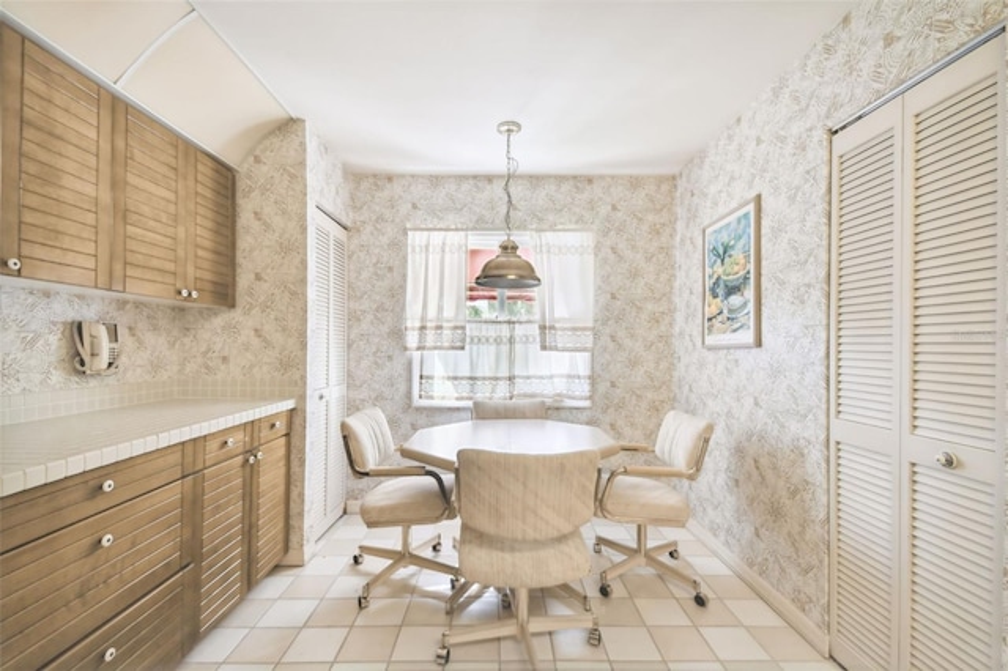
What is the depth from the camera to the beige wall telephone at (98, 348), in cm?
209.2
